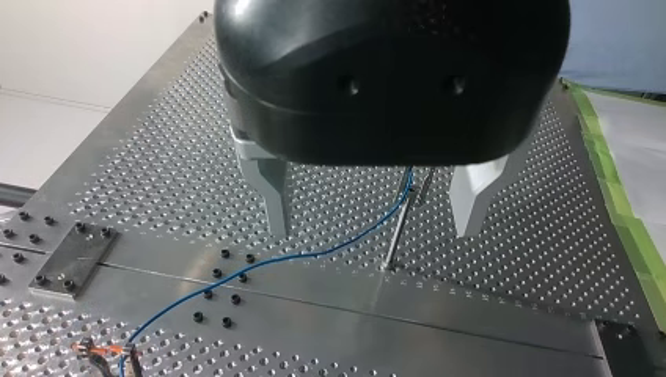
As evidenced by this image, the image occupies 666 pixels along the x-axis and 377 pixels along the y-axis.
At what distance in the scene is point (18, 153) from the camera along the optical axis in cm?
167.3

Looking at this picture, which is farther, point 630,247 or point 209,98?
point 209,98

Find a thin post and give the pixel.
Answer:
[399,233]

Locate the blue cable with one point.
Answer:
(314, 255)

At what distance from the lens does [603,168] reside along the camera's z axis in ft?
2.69

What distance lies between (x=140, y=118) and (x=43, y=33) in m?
1.28

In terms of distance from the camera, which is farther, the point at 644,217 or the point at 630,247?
the point at 644,217

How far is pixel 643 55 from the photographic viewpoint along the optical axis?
41.27 inches

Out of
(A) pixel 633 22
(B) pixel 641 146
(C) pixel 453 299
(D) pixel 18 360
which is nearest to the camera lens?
(D) pixel 18 360

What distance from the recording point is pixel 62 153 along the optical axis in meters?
1.70

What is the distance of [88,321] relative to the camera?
0.48m

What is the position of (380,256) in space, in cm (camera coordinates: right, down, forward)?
(5.4, 6.8, 60.2)

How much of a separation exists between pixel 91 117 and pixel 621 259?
1.86 metres

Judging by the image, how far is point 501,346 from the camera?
1.733 ft

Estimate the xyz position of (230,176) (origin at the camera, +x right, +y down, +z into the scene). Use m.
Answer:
(-0.153, -0.038, 0.676)

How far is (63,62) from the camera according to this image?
5.764ft

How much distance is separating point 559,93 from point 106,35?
4.826ft

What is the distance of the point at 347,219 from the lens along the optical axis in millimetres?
643

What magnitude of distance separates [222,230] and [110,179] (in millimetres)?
174
